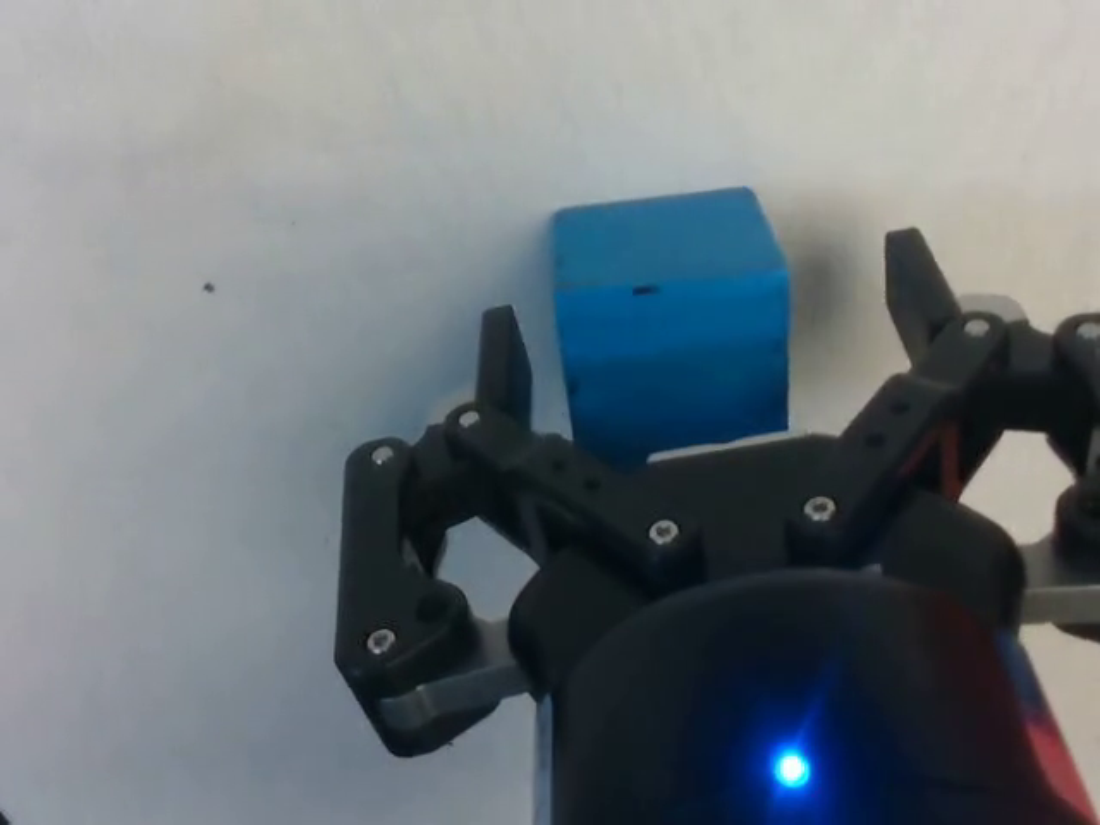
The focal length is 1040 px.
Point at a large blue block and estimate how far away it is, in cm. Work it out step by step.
Position in the image: (674, 284)
Endpoints: (561, 341), (788, 314)
Apparent span = √((788 − 561)² + (341 − 314)²) = 229 px
Actual span ≈ 4.7 cm
Distance from the camera = focal length × actual span / apparent span = 1040 × 4.7 / 229 = 21.3 cm
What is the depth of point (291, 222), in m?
0.268
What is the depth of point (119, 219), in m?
0.268
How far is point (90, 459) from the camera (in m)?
0.309
